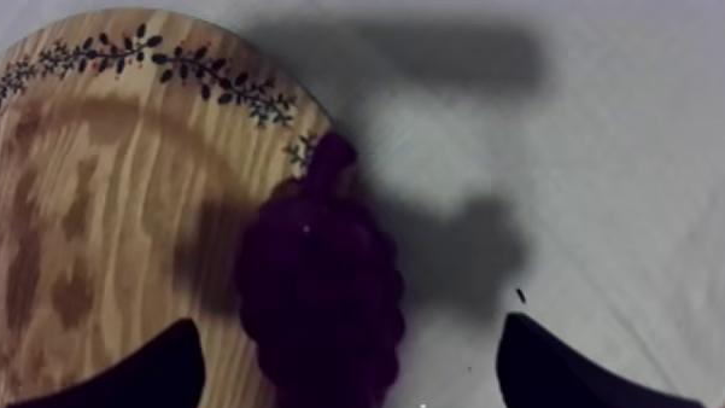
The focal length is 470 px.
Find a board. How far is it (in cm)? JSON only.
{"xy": [83, 192], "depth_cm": 20.2}
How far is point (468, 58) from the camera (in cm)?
20.3
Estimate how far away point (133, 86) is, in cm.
19.5
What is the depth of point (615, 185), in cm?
21.1
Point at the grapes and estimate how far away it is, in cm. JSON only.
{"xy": [323, 302], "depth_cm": 15.1}
